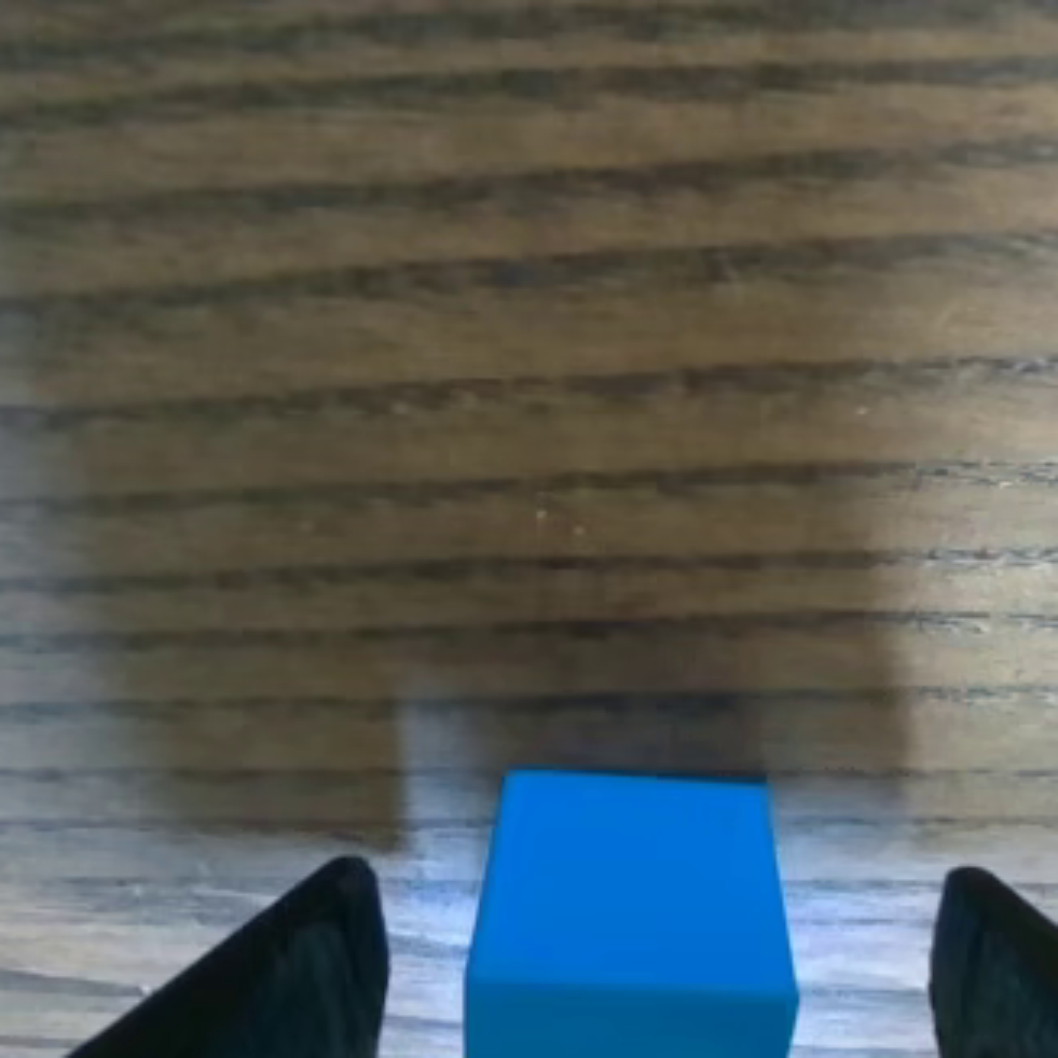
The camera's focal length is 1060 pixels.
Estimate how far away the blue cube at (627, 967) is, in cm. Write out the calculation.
Physical size ≈ 2.6 cm
Endpoints: (467, 967), (791, 967)
Apparent size = 791 - 467 = 324 px
Depth = focal length * physical size / apparent size = 1060 * 2.6 / 324 = 8.5 cm
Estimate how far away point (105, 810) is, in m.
0.106
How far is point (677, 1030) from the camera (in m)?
0.083
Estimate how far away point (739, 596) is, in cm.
9.7
